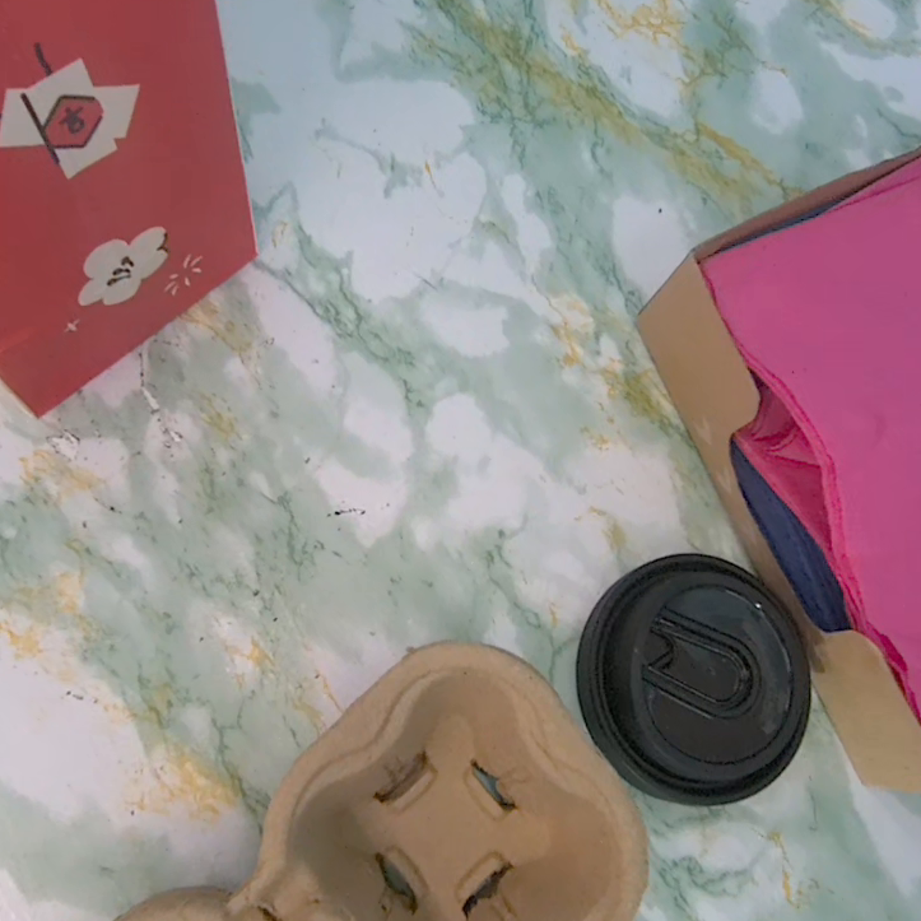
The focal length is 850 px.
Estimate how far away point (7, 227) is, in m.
0.24
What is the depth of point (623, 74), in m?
0.41
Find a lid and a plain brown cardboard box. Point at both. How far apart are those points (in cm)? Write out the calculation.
Lid: at (693, 656), depth ≈ 33.0 cm
Plain brown cardboard box: at (710, 380), depth ≈ 34.1 cm
Difference across the image ≈ 10.1 cm
Depth difference = 34.1 − 33.0 = 1.1 cm
Distance = √(difference across the image² + depth difference²) = √(10.1² + 1.1²) = 10.2 cm
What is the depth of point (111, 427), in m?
0.34
